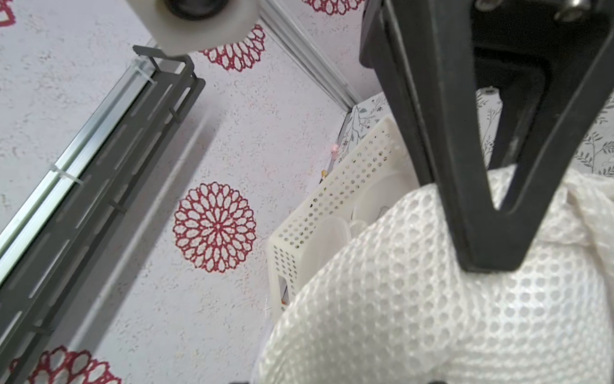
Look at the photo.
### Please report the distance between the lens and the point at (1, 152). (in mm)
Roughly 473 millimeters.

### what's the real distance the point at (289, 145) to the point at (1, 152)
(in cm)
Roughly 47.8 centimeters.

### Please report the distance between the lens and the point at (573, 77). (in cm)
Roughly 7.7 centimeters.

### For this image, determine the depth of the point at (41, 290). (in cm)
Roughly 38.4 centimeters.

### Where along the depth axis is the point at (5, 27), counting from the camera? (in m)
Roughly 0.501 meters.

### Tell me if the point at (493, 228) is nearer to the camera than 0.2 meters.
Yes.

